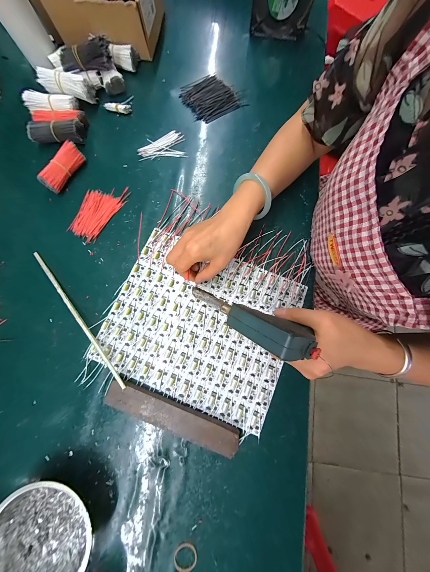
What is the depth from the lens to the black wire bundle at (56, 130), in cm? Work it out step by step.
Opposite edges: (26, 131), (86, 131)
Actual span parallel to the image plane ≈ 11.6 cm
Span in the image = 86 − 26 = 60 px
Focal length ≈ 190 px
Depth = focal length × actual span / span in the image = 190 × 11.6 / 60 = 36.7 cm
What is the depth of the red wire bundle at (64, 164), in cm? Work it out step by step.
Opposite edges: (77, 147), (45, 186)
Actual span parallel to the image plane ≈ 9.3 cm
Span in the image = √((77 − 45)² + (186 − 147)²) = 50 px
Depth = focal length × actual span / span in the image = 190 × 9.3 / 50 = 35.3 cm
